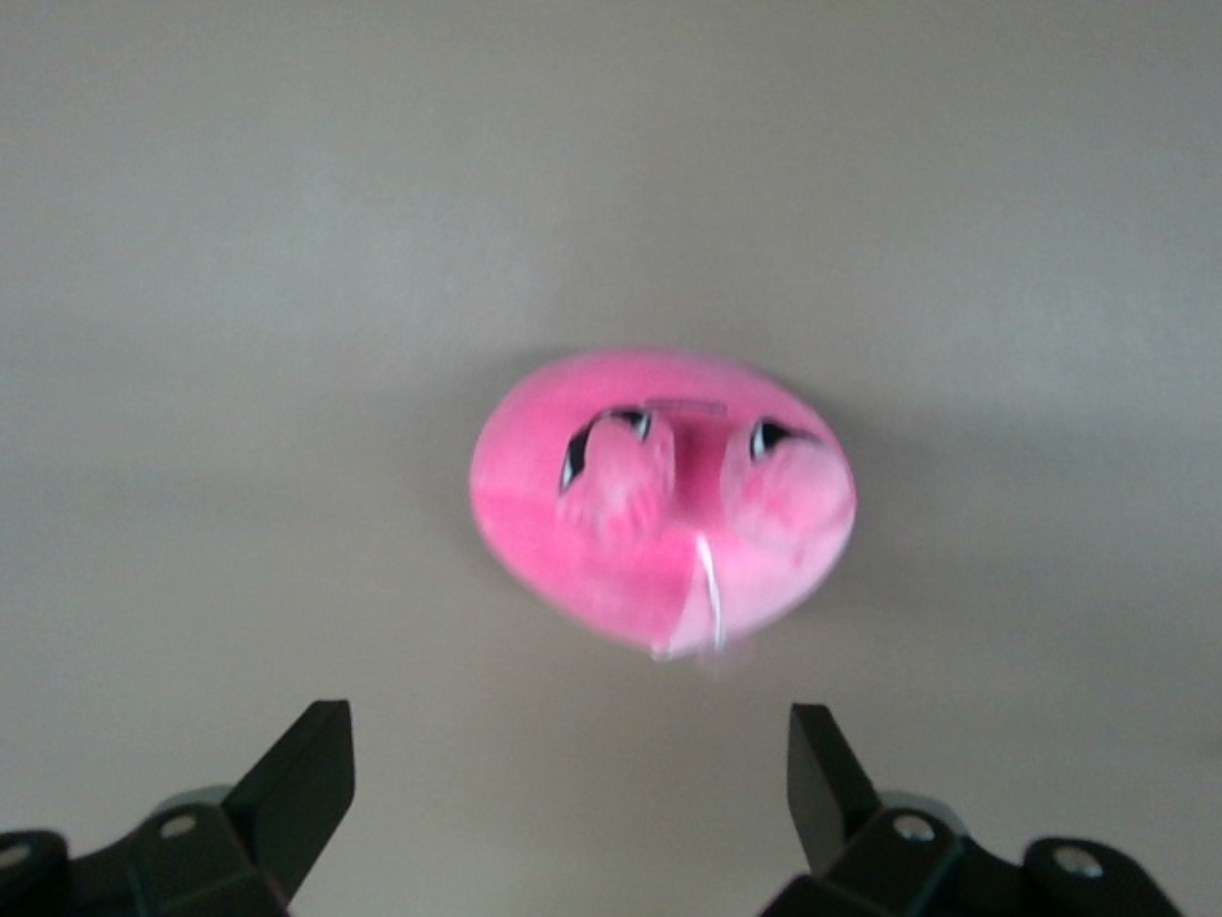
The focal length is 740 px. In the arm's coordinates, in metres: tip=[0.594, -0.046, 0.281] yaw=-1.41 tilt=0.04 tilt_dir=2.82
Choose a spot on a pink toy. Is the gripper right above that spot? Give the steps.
Pink toy: pixel (659, 491)
Spot straight below the gripper: (600, 565)
Offset right in the picture ≈ 0.024 m
Offset up in the picture ≈ 0.039 m
Picture right, in the arm's axes = (cos(yaw), sin(yaw)) = (cos(-1.41), sin(-1.41)) = (0.160, -0.987)
Picture up, in the arm's axes = (-sin(yaw), cos(yaw)) = (0.987, 0.160)
Move = offset right × picture right + offset up × picture up = 0.024 × (0.160, -0.987) + 0.039 × (0.987, 0.160) = (0.042, -0.017) m
Target = tip + move = (0.594, -0.046) + (0.042, -0.017) = (0.636, -0.063) m
Length of the move = √(0.042² + (-0.017)²) = 0.045 m
Lined up (within 0.02 m)? 0.045 ≥ 0.02, so no
